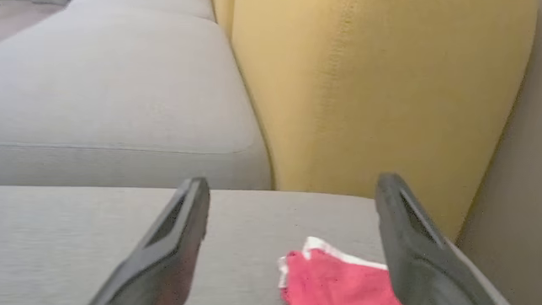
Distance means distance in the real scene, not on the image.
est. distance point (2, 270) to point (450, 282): 12.2 in
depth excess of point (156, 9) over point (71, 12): 10.7 in
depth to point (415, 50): 20.3 in
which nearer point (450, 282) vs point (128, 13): Point (450, 282)
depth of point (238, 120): 28.1 in
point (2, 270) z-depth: 11.4 in
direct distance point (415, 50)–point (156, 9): 50.7 in
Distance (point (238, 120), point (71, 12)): 35.4 in
